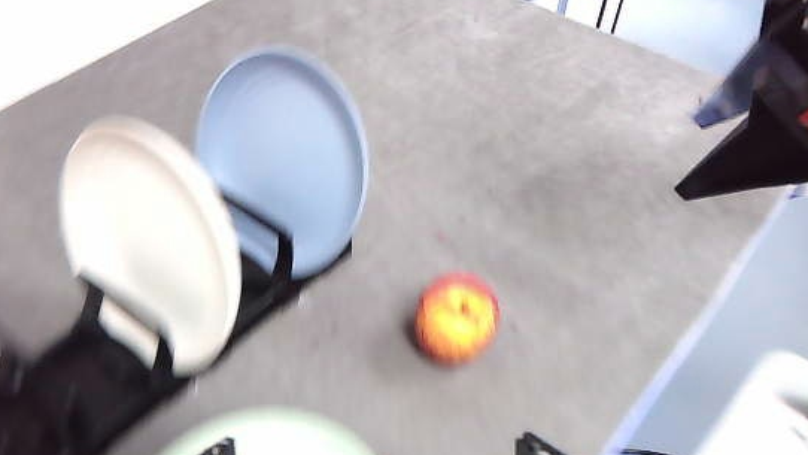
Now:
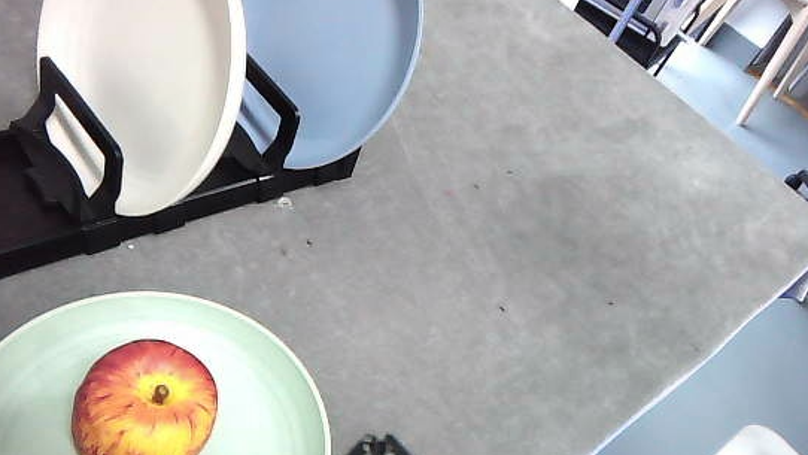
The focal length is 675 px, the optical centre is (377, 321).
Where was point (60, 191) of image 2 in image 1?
[128, 368]
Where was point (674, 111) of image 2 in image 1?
[632, 61]
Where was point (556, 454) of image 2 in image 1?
[592, 445]
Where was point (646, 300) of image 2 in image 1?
[644, 269]
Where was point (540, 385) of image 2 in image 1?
[563, 387]
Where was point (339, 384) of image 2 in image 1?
[391, 446]
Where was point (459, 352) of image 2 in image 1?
[485, 382]
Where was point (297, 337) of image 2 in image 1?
[347, 418]
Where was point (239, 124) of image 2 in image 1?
[245, 254]
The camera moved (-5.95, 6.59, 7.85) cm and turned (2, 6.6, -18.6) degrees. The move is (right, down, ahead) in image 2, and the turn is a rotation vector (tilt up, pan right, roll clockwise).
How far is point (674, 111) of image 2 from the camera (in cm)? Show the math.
Match in image 1: (632, 61)
Lens distortion: small
Without the rotation = (632, 61) rotated by (-2, -6.6, 18.6) degrees = (607, 175)
Shift in x = 607 - 674 = -67 px
Pixels from centre = 607 - 377 = 230 px
Depth = (focal length × move right - pixels from centre × move ahead) / shift = (675 × (-5.95) - 230 × 7.85) / (-67) = (-4016.25 - 1805.5) / (-67) = -5821.75 / (-67) = 86.9 cm
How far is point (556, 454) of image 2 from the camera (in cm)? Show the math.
Match in image 1: (592, 445)
Lens distortion: small
Without the rotation = (592, 445) rotated by (-2, -6.6, 18.6) degrees = (459, 515)
Shift in x = 459 - 556 = -97 px
Pixels from centre = 459 - 377 = 82 px
Depth = (focal length × move right - pixels from centre × move ahead) / shift = (675 × (-5.95) - 82 × 7.85) / (-97) = (-4016.25 - 643.7) / (-97) = -4659.95 / (-97) = 48.0 cm
